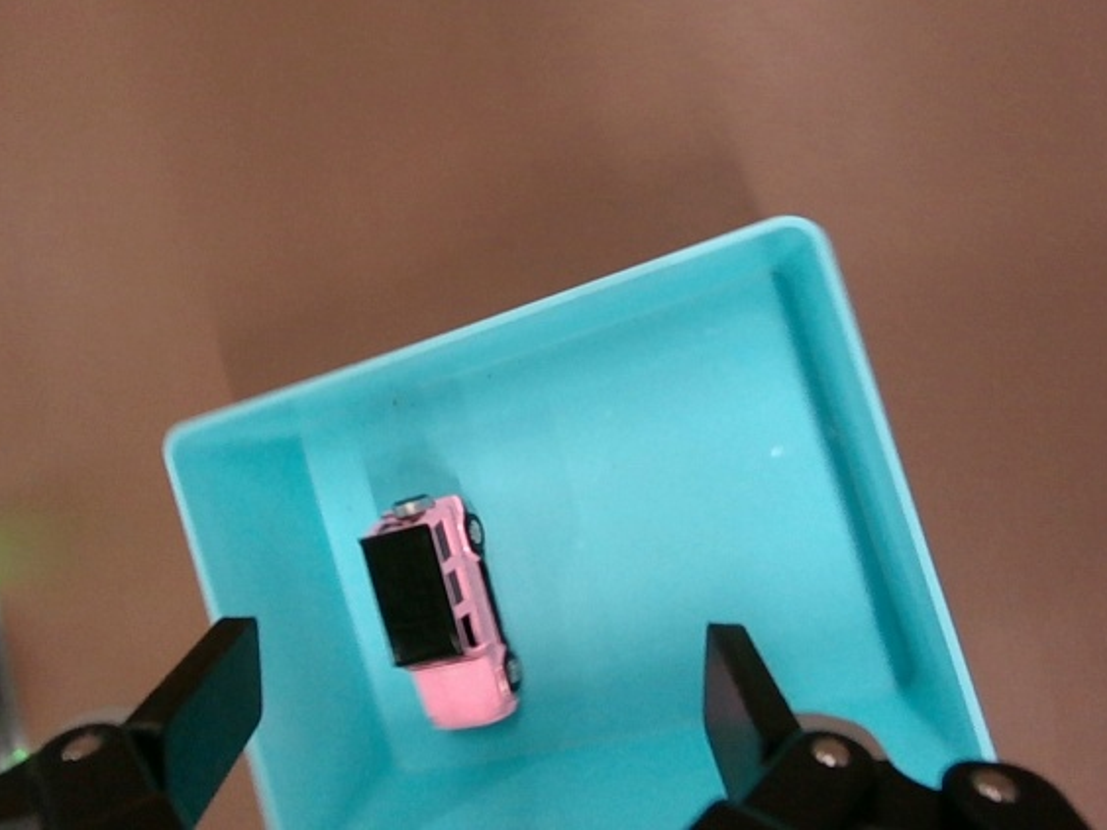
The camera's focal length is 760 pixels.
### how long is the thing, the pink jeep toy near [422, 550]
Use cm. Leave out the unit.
13

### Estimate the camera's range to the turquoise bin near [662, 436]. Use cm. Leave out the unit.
40

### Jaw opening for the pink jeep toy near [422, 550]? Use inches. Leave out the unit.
2

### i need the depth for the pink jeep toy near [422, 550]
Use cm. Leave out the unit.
38

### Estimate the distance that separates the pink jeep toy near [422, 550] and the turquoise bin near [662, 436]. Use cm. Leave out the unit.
14

